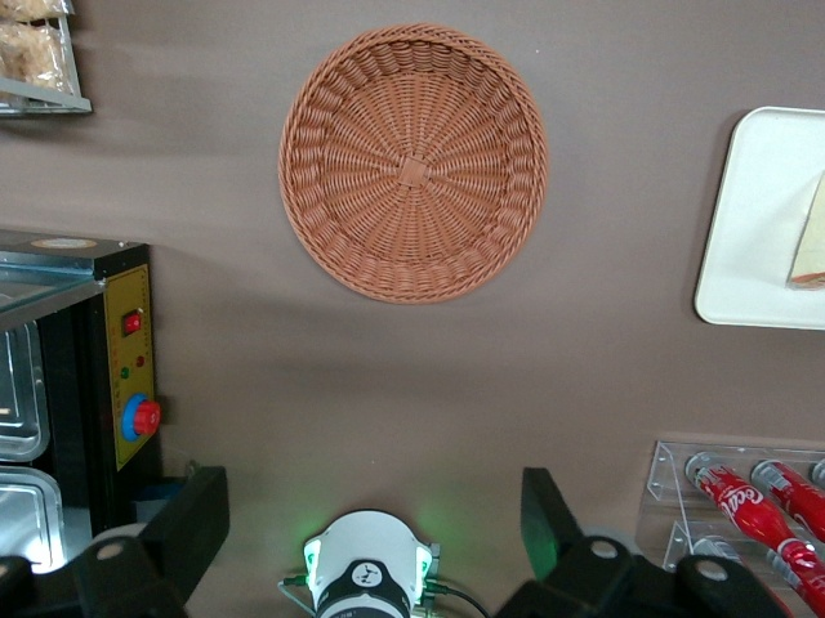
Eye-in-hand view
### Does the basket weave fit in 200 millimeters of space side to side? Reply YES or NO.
NO

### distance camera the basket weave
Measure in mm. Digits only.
579

